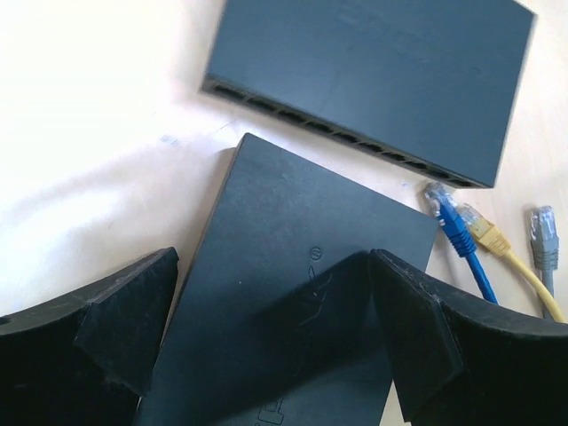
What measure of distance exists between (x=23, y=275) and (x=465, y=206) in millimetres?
219

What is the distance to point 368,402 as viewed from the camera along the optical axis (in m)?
0.146

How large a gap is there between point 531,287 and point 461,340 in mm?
208

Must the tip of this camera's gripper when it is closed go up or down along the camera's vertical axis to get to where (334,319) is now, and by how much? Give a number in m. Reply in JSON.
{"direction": "down", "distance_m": 0.025}

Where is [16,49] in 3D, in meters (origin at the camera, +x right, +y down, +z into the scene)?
(-0.099, -0.062, 0.126)

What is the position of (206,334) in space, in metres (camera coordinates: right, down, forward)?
(-0.030, 0.043, 0.129)

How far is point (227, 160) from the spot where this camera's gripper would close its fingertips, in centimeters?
4.8

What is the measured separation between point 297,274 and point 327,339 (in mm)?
30

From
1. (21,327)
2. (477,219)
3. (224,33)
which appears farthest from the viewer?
(477,219)

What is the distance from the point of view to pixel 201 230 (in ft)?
0.507

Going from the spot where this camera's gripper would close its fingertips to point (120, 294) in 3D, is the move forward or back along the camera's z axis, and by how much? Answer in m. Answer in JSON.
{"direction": "back", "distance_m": 0.049}

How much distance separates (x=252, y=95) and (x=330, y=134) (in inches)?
1.96

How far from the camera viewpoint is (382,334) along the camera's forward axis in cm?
13.4

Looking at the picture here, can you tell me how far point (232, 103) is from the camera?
0.155 metres

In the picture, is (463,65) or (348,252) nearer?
(348,252)

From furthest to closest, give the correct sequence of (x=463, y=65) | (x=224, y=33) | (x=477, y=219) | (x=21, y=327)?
(x=477, y=219) → (x=463, y=65) → (x=224, y=33) → (x=21, y=327)

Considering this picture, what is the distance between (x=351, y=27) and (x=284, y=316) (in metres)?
0.123

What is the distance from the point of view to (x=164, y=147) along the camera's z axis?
5.77 inches

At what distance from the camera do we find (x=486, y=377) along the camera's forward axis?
64 millimetres

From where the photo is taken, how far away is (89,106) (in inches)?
5.34

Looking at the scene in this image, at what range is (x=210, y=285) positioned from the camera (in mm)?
129

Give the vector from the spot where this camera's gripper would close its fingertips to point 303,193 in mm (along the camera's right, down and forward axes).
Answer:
(12, -26, -11)

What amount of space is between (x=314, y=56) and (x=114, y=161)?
9.2 cm

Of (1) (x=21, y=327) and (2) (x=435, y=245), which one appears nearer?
(1) (x=21, y=327)

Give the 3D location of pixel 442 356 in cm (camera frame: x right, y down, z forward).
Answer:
(3.7, 3.3, 8.2)

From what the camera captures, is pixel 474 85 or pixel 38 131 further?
pixel 474 85

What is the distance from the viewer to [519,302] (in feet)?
0.757
